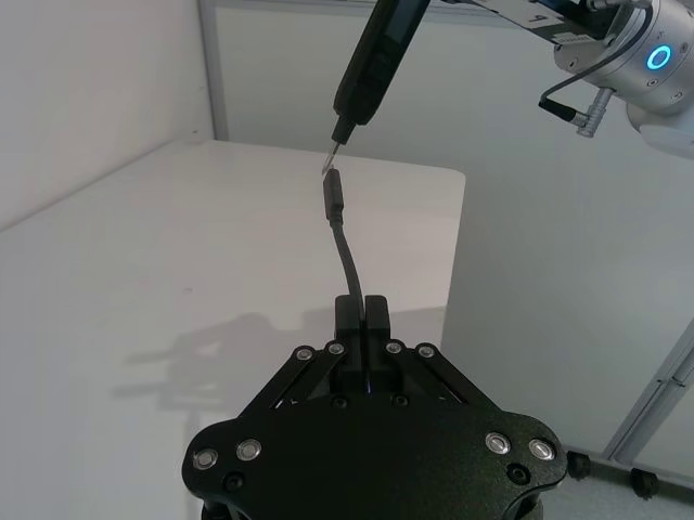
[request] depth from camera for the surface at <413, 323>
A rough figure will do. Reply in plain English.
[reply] The depth is 15 inches.
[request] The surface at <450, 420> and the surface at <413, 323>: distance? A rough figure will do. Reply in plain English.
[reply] 11 inches
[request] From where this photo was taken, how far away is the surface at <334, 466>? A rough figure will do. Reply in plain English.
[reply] Maybe 4 inches.
